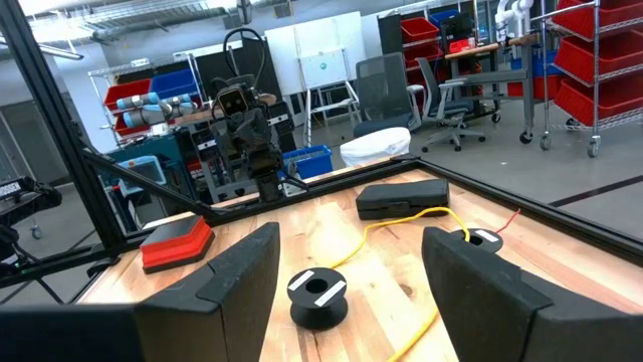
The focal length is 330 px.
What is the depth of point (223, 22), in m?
4.906
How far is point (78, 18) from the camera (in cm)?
423.9
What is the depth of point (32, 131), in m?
4.533
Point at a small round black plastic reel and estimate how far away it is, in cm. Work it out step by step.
Pixel: (317, 285)
Edges: (315, 267), (319, 329)
Apparent size = sqrt((319 - 315)**2 + (329 - 267)**2) = 62 px
Actual size ~ 6.9 cm
Depth = focal length * actual size / apparent size = 330 * 6.9 / 62 = 36.7 cm
